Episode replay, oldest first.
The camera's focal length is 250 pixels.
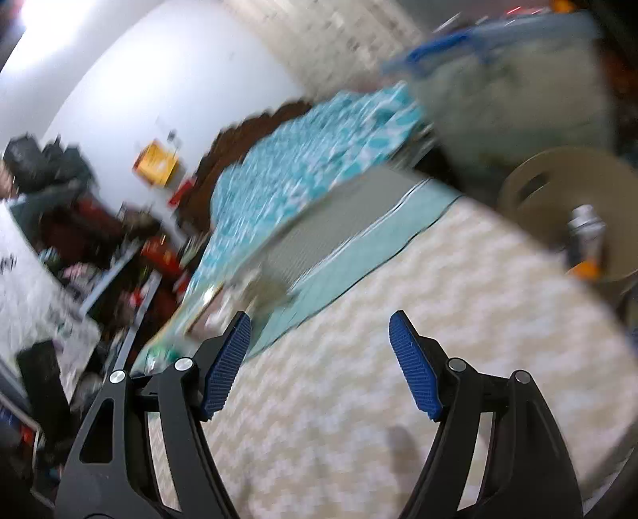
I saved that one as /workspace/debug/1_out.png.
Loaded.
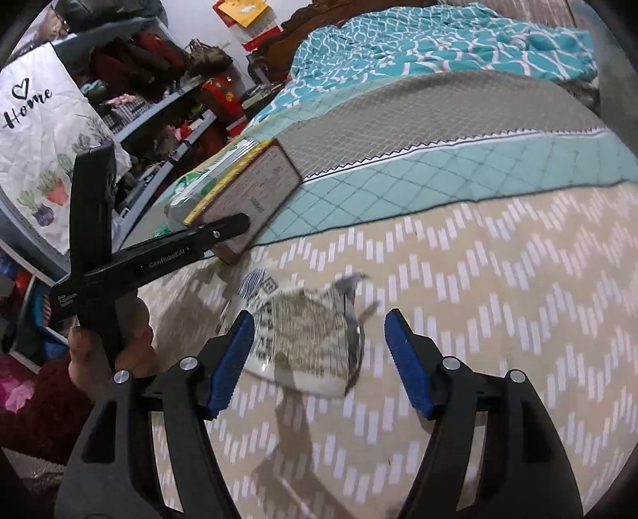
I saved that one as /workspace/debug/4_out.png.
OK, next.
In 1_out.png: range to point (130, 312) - 1.32 m
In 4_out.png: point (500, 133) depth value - 0.17 m
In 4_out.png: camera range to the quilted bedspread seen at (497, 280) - 0.10 m
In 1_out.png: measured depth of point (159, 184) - 1.93 m
